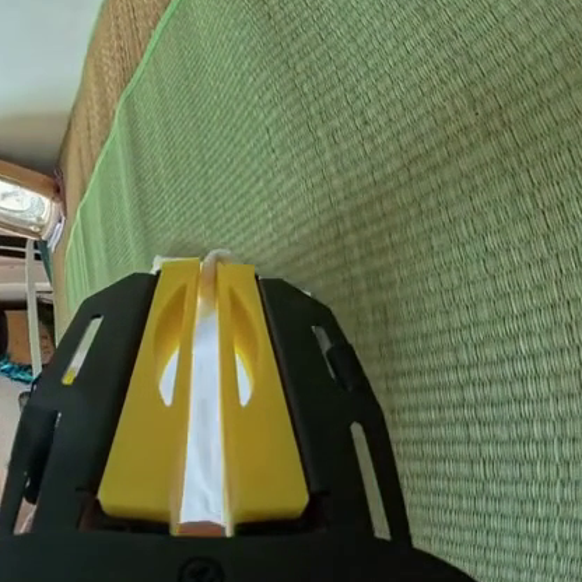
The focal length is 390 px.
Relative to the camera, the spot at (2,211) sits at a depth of 1.025 m.
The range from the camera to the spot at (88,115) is 0.662 m.
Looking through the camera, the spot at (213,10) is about 0.277 m away.
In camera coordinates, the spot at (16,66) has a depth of 0.605 m.
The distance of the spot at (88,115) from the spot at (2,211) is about 0.664 m.
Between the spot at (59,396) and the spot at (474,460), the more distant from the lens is the spot at (474,460).
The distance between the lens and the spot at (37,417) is 0.064 m.
